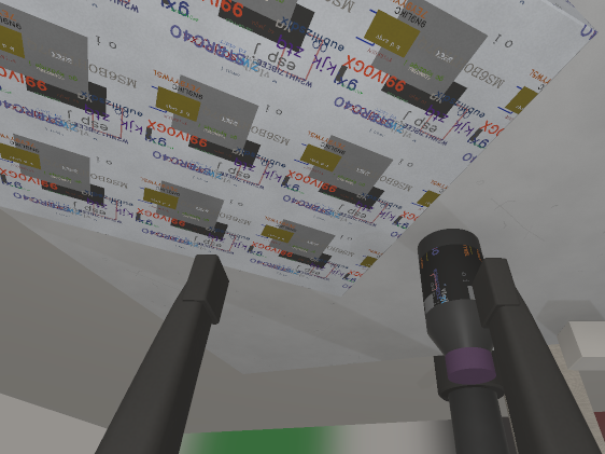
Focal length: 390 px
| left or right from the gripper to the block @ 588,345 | Right |
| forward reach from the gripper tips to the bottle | 52 mm |
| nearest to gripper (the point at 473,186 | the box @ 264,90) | The box @ 264,90 |
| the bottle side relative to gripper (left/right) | Right |
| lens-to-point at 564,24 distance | 134 mm |
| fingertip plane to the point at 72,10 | 67 mm |
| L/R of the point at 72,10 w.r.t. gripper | Left |
